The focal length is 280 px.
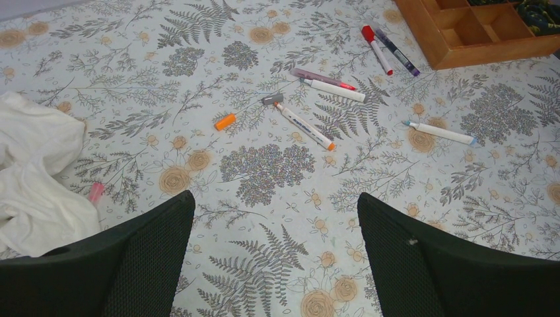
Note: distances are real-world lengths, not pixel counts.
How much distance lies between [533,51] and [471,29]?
4.90 inches

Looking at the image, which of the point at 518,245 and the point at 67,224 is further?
the point at 518,245

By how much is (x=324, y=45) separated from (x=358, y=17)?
10.6 centimetres

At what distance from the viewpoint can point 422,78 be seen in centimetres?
48.6

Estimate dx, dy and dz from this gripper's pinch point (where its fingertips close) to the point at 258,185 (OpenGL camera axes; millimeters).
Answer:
(-29, -13, -231)

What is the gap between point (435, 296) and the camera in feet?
0.251

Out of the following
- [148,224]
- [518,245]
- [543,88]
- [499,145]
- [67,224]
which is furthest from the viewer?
[543,88]

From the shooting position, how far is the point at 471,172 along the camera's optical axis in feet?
1.382

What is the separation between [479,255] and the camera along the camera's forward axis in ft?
0.229

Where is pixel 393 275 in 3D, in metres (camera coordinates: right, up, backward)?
(0.041, -0.042, -0.105)

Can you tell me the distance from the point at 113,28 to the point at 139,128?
0.201 meters

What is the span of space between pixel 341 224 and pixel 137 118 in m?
0.318

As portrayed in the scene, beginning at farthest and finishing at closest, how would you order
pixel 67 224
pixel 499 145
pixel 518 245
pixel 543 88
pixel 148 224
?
pixel 543 88 > pixel 499 145 > pixel 518 245 > pixel 67 224 > pixel 148 224

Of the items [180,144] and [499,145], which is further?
[499,145]

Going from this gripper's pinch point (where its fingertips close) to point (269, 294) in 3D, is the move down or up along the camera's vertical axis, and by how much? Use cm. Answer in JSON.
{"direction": "down", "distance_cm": 13.7}

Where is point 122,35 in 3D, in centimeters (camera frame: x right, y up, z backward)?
(-25.9, 20.4, -45.8)

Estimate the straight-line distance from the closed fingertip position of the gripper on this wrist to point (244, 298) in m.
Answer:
0.228

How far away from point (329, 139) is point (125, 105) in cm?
30.1

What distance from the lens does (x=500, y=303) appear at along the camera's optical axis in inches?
2.24

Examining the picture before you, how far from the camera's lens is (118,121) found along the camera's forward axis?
397mm

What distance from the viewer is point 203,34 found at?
1.561 feet

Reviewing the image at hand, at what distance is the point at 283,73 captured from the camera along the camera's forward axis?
0.459m

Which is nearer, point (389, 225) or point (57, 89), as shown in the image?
point (389, 225)

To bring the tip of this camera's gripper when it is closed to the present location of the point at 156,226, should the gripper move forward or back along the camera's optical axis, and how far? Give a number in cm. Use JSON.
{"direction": "back", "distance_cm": 4.6}

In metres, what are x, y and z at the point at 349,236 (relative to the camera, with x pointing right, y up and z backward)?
(0.088, -0.096, -0.366)

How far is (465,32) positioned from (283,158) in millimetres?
425

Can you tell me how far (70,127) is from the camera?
365mm
